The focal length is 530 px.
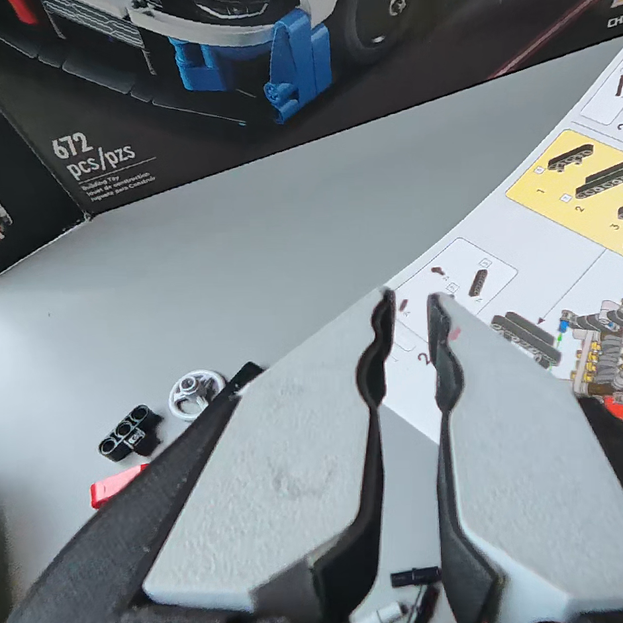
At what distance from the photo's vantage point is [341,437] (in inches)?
3.39

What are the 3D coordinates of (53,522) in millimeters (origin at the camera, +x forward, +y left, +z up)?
(216, 92, -80)

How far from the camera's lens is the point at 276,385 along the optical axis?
0.100 metres

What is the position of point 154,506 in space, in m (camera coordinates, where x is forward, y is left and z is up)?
(0.079, 0.021, -0.028)

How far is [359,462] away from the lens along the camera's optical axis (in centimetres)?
8.0

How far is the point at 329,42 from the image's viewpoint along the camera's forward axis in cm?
28.4

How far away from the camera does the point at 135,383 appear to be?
0.247 meters

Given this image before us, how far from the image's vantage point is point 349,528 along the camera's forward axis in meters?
0.070

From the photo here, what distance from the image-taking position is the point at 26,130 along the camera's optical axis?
27.9cm

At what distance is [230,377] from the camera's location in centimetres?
23.6

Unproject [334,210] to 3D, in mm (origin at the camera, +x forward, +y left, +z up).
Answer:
(282, -15, 51)

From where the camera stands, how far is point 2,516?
22.4 cm
